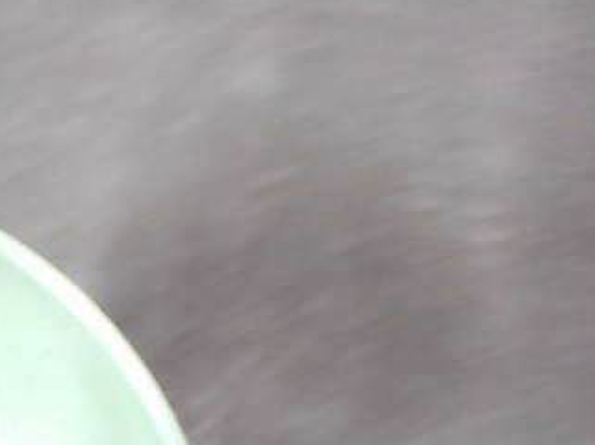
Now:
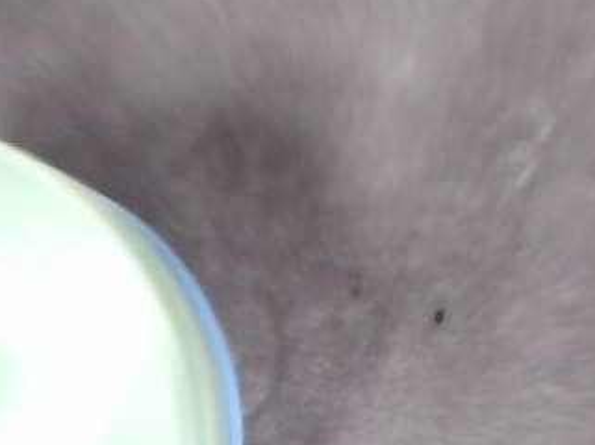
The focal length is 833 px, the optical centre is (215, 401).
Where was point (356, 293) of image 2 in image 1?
out of view
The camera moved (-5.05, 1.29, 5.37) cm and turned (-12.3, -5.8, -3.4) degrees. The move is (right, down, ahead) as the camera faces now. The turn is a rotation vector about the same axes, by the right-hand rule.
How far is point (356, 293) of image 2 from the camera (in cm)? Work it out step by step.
Same point in image 1: out of view, so can't triangulate
Depth ≈ 23.9 cm
